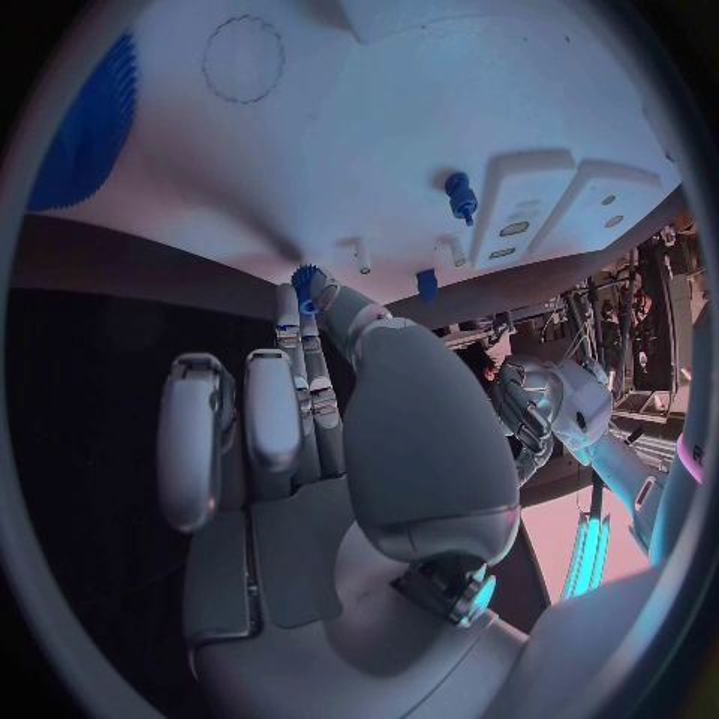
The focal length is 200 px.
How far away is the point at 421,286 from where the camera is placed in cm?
18.6

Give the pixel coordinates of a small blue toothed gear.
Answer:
(306,280)

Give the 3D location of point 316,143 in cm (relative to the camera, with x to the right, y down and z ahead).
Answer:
(-1.4, -6.5, 5.8)

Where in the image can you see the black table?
(107, 328)

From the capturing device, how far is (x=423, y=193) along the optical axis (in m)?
0.09

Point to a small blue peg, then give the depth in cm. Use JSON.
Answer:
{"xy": [463, 196], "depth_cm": 7.9}

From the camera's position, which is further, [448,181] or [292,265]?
[292,265]

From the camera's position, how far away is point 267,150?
55mm

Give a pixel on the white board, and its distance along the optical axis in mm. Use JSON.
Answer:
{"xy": [390, 137], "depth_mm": 59}

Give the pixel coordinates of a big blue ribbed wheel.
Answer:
(90, 128)

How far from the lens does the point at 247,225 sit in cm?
8.8

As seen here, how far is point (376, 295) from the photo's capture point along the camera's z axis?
22.9cm

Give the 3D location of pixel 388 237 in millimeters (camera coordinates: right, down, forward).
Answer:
(24, -66, 127)

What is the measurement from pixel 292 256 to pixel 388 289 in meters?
0.12

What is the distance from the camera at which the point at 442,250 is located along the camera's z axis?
15.2cm

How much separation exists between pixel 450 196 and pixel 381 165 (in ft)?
0.13

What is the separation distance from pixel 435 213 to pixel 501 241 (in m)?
0.07

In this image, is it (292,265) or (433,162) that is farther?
(292,265)

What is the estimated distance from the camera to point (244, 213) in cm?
8.0

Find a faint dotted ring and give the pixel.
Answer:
(243, 59)

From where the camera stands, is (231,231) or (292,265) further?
(292,265)

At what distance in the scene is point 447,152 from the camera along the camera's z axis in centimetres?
6.5

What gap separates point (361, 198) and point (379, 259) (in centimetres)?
6.6
